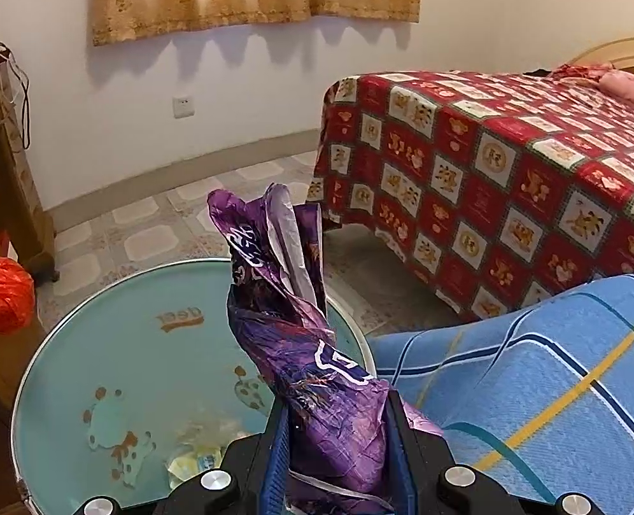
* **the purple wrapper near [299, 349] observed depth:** 11.6 centimeters.
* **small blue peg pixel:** Can't see any small blue peg.
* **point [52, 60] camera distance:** 106.6 centimeters.
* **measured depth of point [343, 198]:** 108.1 centimeters.
